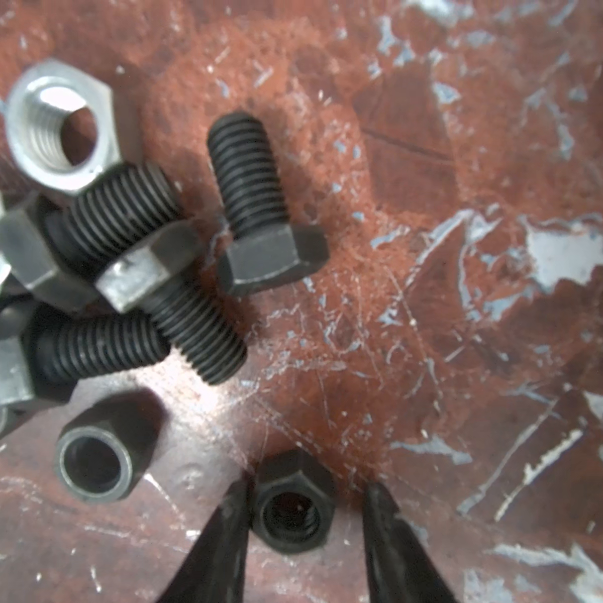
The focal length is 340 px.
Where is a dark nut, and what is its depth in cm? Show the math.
Pixel: (295, 503)
Opposite edges: (254, 501), (334, 501)
Size in pixels = 334 - 254 = 80 px
Real size ≈ 2.1 cm
Distance = focal length × real size / size in pixels = 340 × 2.1 / 80 = 8.9 cm
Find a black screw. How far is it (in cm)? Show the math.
Pixel: (130, 204)
Opposite edges: (59, 254), (168, 181)
Size in pixels = √((168 - 59)² + (254 - 181)²) = 131 px
Real size ≈ 2.6 cm
Distance = focal length × real size / size in pixels = 340 × 2.6 / 131 = 6.7 cm
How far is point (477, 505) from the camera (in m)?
0.096
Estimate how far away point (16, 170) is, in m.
0.085
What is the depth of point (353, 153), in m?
0.081
